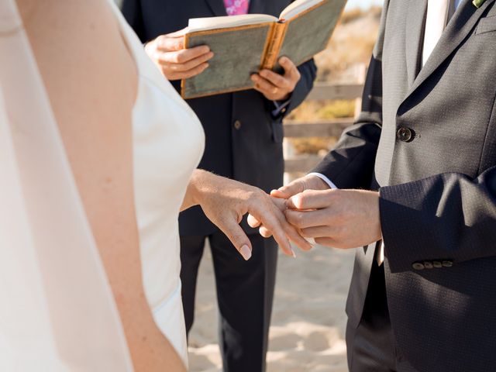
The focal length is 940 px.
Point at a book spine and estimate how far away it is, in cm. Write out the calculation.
Location: (273, 45)
Edge pixels: (266, 68), (282, 22)
Span in the image = √((282 − 266)² + (68 − 22)²) = 49 px
Real span ≈ 9.0 cm
Depth = focal length × real span ÷ span in the image = 940 × 9.0 ÷ 49 = 172.7 cm
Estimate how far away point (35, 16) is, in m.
1.129
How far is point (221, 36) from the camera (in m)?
1.647
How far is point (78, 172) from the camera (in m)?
1.143
